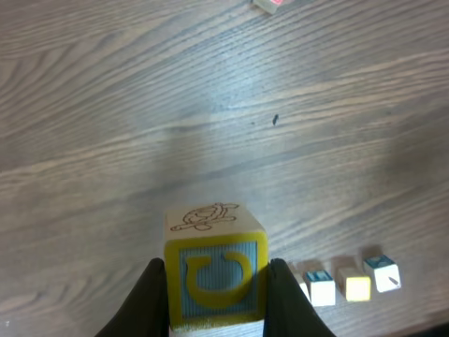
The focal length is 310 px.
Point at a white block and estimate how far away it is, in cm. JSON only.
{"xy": [322, 285], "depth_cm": 37.6}
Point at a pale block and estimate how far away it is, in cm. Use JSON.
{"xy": [354, 280], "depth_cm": 37.7}
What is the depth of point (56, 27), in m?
0.355
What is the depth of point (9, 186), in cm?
37.6
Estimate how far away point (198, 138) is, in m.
0.377
